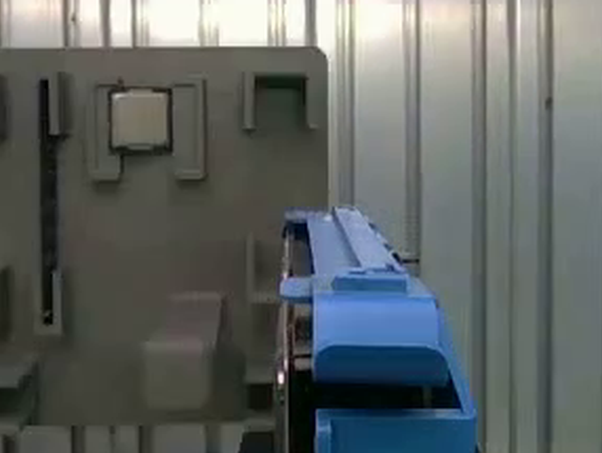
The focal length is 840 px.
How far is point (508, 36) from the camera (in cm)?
50.1
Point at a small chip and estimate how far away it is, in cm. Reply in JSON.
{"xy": [135, 119], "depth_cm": 47.1}
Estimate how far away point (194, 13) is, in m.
0.490
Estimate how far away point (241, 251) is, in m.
0.486
